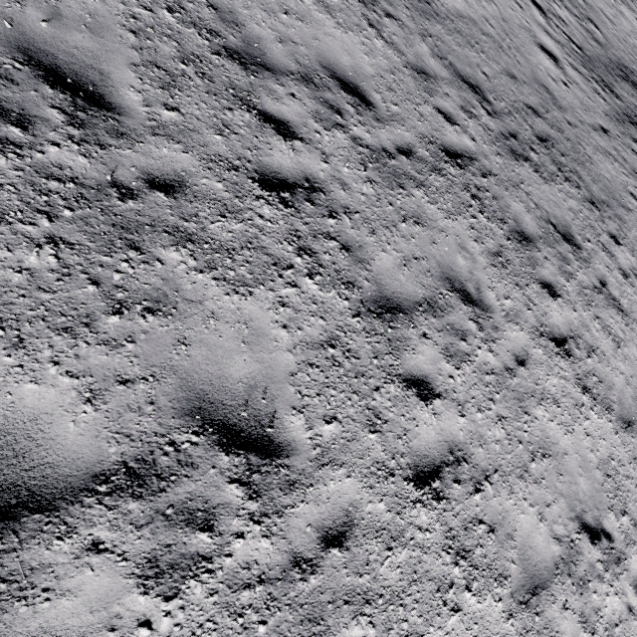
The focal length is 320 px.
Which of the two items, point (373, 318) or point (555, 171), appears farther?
point (555, 171)

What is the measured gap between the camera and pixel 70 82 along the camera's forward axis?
339 centimetres

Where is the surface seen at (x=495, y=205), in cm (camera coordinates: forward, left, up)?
(637, -353, 226)

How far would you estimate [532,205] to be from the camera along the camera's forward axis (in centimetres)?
705

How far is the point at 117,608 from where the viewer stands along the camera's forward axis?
2.38 meters

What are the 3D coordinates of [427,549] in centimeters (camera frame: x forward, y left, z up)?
(363, -124, -264)

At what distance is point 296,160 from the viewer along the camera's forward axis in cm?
446

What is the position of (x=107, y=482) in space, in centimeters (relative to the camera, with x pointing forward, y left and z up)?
(255, 168, -131)

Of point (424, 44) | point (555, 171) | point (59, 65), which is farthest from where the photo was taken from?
point (555, 171)

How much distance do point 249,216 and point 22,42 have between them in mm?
2823

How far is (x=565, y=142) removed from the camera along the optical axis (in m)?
9.03

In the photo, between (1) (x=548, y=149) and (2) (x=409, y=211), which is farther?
(1) (x=548, y=149)

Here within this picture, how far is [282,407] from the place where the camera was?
333 cm

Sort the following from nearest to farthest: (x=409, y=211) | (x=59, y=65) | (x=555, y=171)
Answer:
(x=59, y=65), (x=409, y=211), (x=555, y=171)

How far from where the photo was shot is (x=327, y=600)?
3033 mm

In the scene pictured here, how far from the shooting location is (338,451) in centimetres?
347

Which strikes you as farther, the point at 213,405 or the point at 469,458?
the point at 469,458

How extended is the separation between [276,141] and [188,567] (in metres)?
4.87

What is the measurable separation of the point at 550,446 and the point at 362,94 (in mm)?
6684

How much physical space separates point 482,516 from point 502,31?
1316 cm

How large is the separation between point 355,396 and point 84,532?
8.80 feet

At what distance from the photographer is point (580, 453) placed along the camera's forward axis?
5316 millimetres

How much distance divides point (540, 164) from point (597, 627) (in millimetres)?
8997
